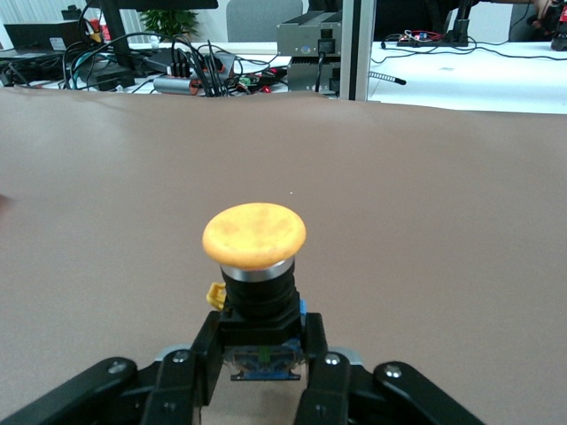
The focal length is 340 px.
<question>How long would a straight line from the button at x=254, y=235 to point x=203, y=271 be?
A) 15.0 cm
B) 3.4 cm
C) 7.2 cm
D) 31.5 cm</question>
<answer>A)</answer>
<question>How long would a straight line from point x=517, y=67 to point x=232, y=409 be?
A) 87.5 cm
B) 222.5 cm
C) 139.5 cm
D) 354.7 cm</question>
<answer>A)</answer>
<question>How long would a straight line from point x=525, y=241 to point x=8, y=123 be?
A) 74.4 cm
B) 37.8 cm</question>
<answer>A)</answer>
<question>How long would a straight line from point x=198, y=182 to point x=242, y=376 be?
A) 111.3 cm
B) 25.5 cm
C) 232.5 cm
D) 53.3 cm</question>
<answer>B)</answer>
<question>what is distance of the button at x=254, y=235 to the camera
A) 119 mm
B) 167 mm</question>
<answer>A)</answer>
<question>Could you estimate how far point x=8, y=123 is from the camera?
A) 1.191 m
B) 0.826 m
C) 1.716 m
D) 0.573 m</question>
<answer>D)</answer>
